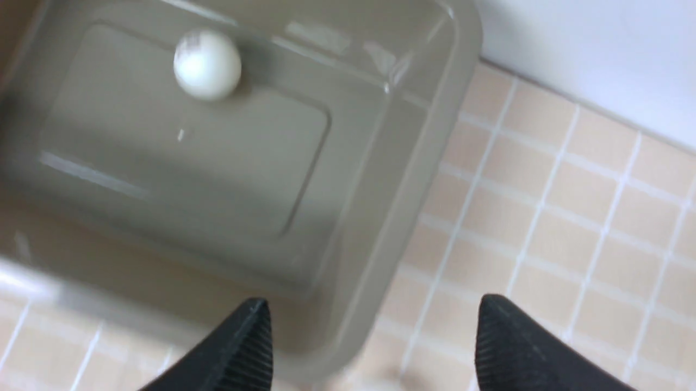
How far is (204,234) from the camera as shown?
12.81 inches

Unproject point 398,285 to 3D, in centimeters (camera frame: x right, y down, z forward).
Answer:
(2.7, 5.4, 33.0)

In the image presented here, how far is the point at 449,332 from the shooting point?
330 millimetres

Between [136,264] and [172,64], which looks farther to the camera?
[172,64]

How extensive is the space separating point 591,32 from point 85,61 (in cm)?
31.8

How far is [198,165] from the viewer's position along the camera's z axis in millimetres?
326

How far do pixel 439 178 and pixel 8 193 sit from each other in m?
0.274

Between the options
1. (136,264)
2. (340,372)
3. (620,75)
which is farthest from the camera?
(620,75)

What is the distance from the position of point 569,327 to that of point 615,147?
0.422ft

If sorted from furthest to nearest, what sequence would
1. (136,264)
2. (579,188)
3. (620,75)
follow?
(579,188) → (620,75) → (136,264)

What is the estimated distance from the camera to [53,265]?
23.6 centimetres

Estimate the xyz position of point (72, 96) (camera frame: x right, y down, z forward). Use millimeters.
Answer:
(-188, -71, 325)

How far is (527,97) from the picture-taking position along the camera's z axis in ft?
1.132

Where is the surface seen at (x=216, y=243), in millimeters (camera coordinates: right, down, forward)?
(-94, 26, 326)

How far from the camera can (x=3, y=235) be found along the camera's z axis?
0.249 m

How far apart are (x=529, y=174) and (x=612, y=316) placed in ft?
0.366

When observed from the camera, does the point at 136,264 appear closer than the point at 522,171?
Yes

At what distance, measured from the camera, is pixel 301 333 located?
0.267m

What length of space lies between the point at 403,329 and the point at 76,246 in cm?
20.1

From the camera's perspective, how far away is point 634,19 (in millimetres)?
260

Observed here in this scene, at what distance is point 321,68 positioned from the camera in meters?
0.335

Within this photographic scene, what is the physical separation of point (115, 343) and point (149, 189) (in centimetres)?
10.2
